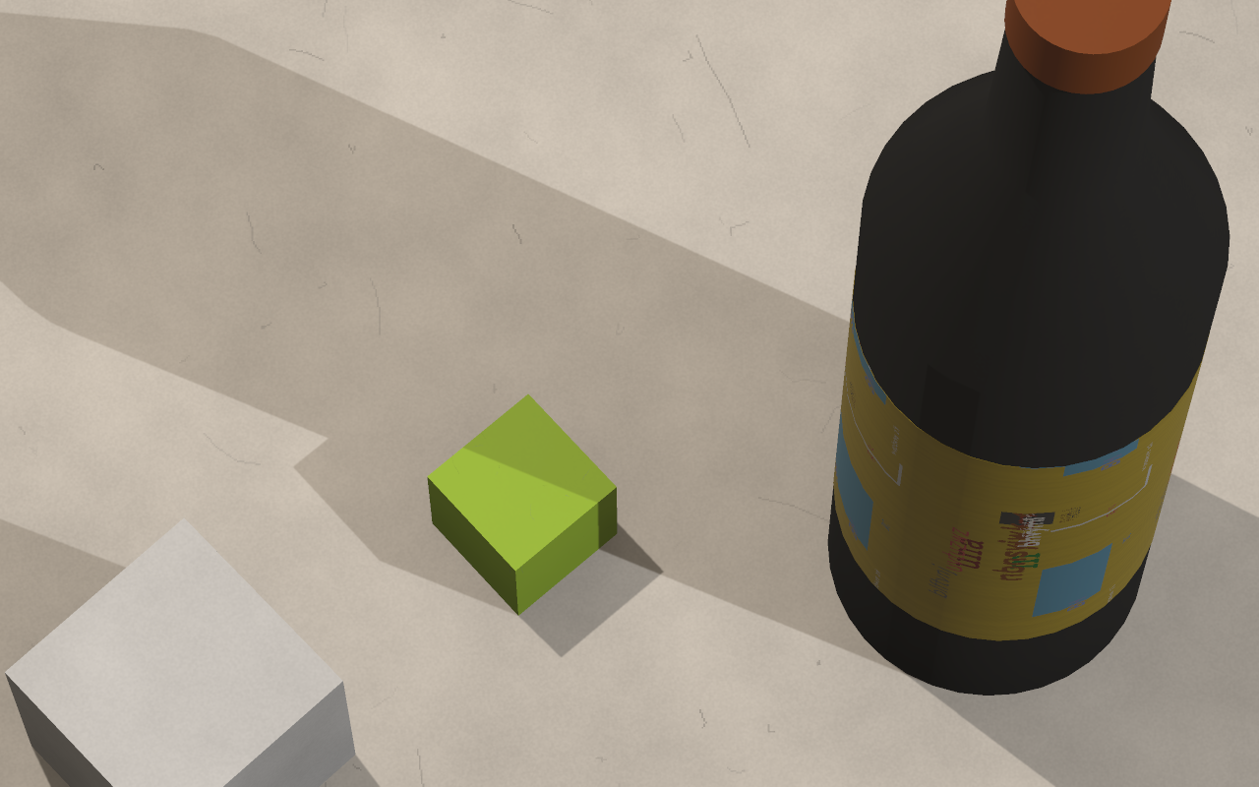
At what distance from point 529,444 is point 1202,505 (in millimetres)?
164

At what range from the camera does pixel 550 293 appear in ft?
4.016

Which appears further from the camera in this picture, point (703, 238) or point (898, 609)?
point (703, 238)

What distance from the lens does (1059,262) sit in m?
0.985

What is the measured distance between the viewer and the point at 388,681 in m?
1.187

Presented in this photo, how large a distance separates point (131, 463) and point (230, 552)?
0.110 feet

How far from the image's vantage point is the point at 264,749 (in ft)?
3.686

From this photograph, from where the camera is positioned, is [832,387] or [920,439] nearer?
[920,439]

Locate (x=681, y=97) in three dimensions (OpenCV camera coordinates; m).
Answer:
(0.013, -0.074, 1.244)

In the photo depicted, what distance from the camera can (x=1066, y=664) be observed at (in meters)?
1.177

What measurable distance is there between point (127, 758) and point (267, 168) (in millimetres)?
180

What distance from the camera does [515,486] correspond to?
1171 mm

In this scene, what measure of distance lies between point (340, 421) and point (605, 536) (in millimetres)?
72

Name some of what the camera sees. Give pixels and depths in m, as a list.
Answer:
- block (181, 683): 1.129 m

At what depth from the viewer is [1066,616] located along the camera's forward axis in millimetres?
1141

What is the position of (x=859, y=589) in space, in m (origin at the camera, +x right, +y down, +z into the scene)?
(0.054, 0.046, 1.168)

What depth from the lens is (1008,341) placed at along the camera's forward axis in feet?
3.288

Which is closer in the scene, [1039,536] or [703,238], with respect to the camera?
[1039,536]
